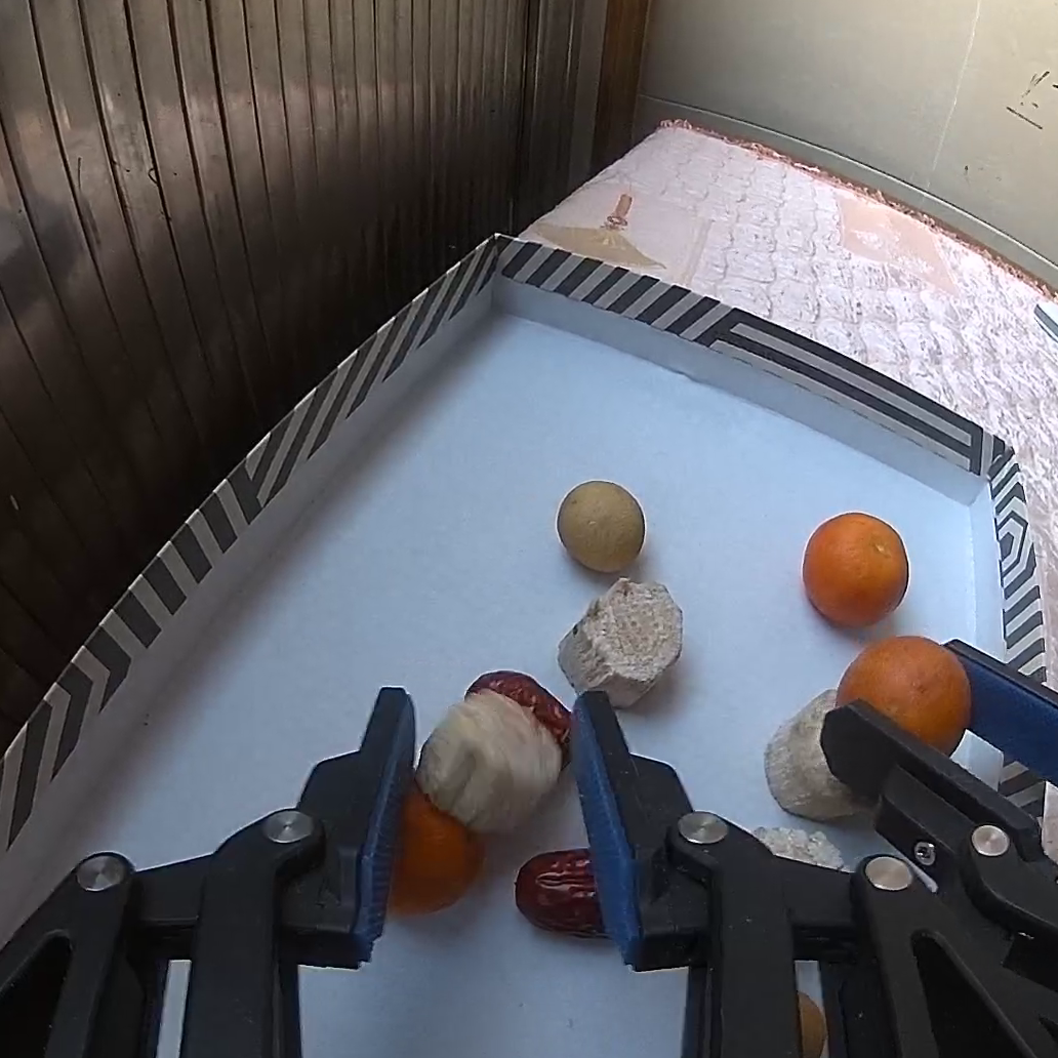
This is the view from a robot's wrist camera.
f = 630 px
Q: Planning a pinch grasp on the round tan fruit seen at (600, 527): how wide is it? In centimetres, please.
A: I'd say 2.4 cm.
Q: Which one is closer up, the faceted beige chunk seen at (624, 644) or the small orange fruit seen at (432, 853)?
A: The small orange fruit is closest.
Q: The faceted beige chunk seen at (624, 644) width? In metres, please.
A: I'd estimate 0.033 m.
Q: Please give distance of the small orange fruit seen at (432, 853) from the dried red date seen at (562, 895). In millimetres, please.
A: It's about 28 mm.
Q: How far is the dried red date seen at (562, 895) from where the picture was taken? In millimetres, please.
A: 114 mm.
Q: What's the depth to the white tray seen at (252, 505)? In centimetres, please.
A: The camera is 15.9 cm from the white tray seen at (252, 505).
